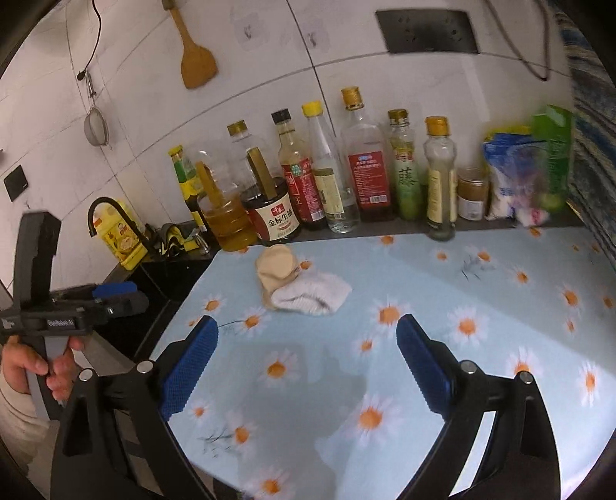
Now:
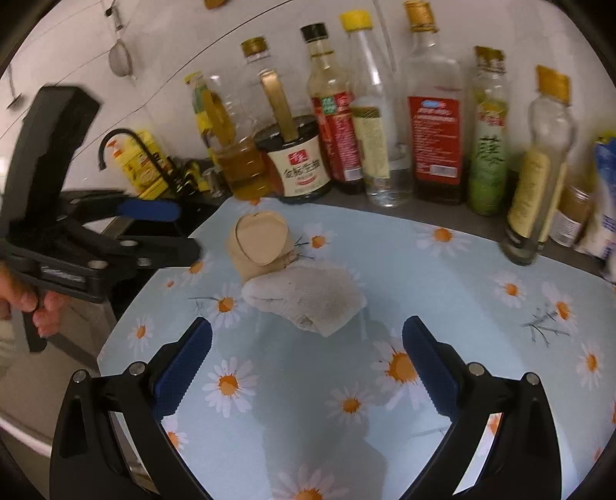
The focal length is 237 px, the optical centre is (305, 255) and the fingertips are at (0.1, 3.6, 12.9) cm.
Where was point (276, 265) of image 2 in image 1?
[289, 279]
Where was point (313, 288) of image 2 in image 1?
[320, 283]
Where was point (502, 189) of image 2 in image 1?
[420, 198]
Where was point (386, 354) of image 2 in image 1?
[375, 312]
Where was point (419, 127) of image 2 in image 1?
[358, 174]
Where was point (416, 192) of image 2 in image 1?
[363, 218]
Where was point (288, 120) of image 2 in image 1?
[270, 184]
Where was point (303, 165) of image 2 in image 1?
[282, 215]
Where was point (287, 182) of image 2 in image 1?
[271, 229]
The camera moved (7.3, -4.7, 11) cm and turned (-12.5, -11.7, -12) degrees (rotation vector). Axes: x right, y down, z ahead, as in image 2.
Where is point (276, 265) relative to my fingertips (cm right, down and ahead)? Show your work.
In image 1: (289, 279)
Lens distortion: small
Corrected for the turn = (289, 279) rotated by (12.5, 11.7, 12) degrees = (338, 229)
Parallax in x = 338 - 276 = 62 px
Pixels from centre = 338 - 305 = 33 px
Depth = (focal length * move right - pixels from centre * move ahead) / parallax = (237 * 7.3 - 33 * 11) / 62 = (1730.1 - 363) / 62 = 1367.1 / 62 = 22.0 cm
Right of the camera = (x - centre x) * depth / focal length = (276 - 305) * 22.0 / 237 = -2.7 cm
Down from the camera = (y - centre y) * depth / focal length = (265 - 255) * 22.0 / 237 = 0.9 cm
From the fingertips = (right, down, depth) - fingertips = (-2.7, 0.9, 22.0) - (0.1, 3.6, 12.9) = (-2.8, -2.7, 9.1) cm
Between the fingers? no
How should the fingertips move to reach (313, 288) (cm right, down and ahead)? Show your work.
In image 1: (320, 283)
Lens distortion: small
Corrected for the turn = (320, 283) rotated by (12.5, 11.7, 12) degrees = (369, 239)
Parallax in x = 369 - 313 = 56 px
Pixels from centre = 369 - 305 = 64 px
Depth = (focal length * move right - pixels from centre * move ahead) / parallax = (237 * 7.3 - 64 * 11) / 56 = (1730.1 - 704) / 56 = 1026.1 / 56 = 18.3 cm
Right of the camera = (x - centre x) * depth / focal length = (313 - 305) * 18.3 / 237 = 0.6 cm
Down from the camera = (y - centre y) * depth / focal length = (288 - 255) * 18.3 / 237 = 2.5 cm
From the fingertips = (right, down, depth) - fingertips = (0.6, 2.5, 18.3) - (0.1, 3.6, 12.9) = (0.5, -1.1, 5.4) cm
Between the fingers? no
